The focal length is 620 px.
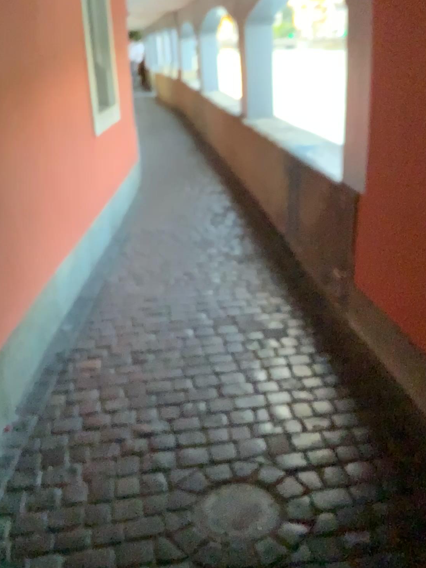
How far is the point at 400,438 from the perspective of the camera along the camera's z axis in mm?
2166

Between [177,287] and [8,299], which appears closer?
[8,299]

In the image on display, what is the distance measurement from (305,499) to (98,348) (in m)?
1.32

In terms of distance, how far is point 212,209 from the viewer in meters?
4.62

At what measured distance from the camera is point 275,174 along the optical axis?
4.42 m

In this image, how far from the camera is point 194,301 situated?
10.9ft

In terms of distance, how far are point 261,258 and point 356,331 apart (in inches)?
44.7

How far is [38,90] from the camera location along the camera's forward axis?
277 centimetres

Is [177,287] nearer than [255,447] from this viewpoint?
No

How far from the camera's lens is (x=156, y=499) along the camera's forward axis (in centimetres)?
196

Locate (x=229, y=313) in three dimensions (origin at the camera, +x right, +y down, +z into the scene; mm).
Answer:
(84, 150, 3170)

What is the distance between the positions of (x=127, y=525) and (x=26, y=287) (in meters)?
1.13

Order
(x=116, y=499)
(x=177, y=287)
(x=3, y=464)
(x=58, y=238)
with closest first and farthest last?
(x=116, y=499), (x=3, y=464), (x=58, y=238), (x=177, y=287)

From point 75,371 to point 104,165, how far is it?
71.3 inches

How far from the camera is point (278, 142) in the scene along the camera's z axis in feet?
14.7

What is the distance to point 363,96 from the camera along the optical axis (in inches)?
102

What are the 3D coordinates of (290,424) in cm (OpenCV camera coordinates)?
(28, 51, 229)

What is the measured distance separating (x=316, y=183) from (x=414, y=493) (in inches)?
77.4

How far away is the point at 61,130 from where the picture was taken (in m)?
3.15

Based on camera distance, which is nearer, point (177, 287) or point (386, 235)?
point (386, 235)

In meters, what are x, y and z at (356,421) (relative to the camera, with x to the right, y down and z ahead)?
(0.52, 0.49, 2.27)

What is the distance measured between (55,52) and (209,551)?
7.95 feet

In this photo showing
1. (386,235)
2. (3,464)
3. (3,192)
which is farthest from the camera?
(386,235)
